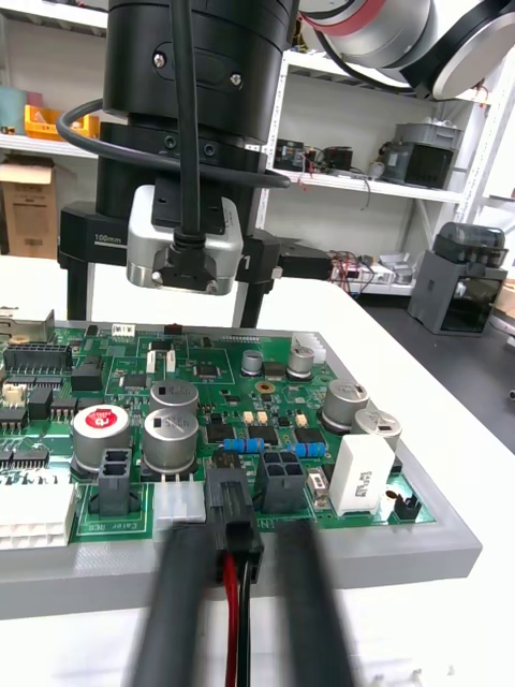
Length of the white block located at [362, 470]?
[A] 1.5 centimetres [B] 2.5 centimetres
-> [B]
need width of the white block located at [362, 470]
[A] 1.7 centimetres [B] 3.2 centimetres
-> [A]
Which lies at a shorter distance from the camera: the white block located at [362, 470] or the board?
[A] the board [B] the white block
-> [B]
